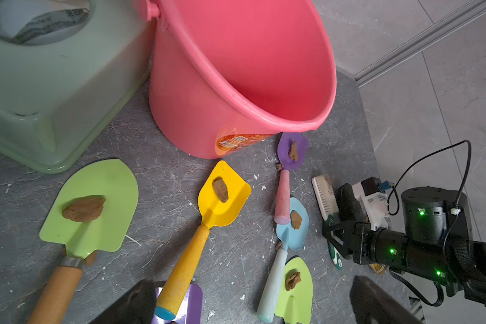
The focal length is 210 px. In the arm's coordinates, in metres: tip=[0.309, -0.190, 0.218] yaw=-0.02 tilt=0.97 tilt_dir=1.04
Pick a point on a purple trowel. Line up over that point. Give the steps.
Purple trowel: at (281, 211)
Where the gripper would land: (157, 268)
Offset right in the image ≈ 0.173 m
Offset up in the image ≈ 0.077 m
Image right, in the arm's axes = (cos(yaw), sin(yaw)) = (cos(-0.02), sin(-0.02)) = (1.000, -0.020)
Image up, in the arm's axes = (-sin(yaw), cos(yaw)) = (0.020, 1.000)
Move = offset right × image right + offset up × image up = 0.173 × (1.000, -0.020) + 0.077 × (0.020, 1.000) = (0.175, 0.074) m
Goal = tip + move = (0.309, -0.190) + (0.175, 0.074) = (0.484, -0.116) m
Length of the move = √(0.175² + 0.074²) = 0.190 m
Lined up before moving (within 0.02 m)? 0.190 ≥ 0.02, so no
